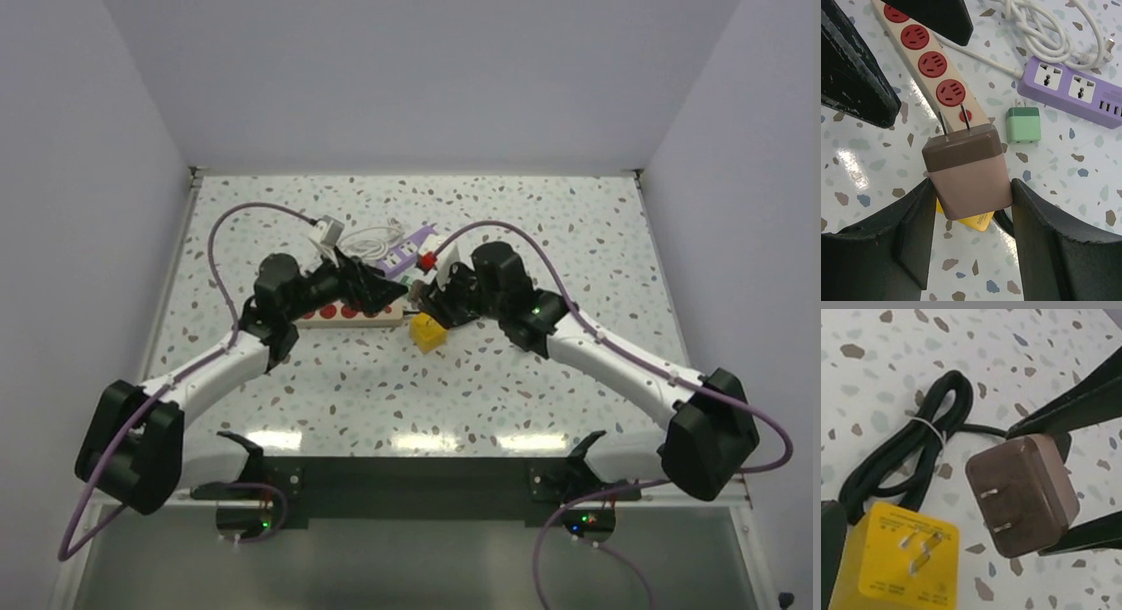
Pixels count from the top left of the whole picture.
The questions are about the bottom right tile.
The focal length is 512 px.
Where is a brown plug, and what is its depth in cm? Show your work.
Pixel: (1021, 495)
Edges: (1004, 443), (1046, 547)
Size in pixels = √((1046 - 1004)² + (547 - 443)²) = 112 px
Physical size ≈ 4.1 cm
Depth = focal length · physical size / size in pixels = 512 · 4.1 / 112 = 18.7 cm
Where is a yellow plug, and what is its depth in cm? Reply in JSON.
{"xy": [893, 569], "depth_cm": 28.7}
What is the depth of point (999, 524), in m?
0.188
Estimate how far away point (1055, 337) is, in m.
0.627
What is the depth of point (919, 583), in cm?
29.1
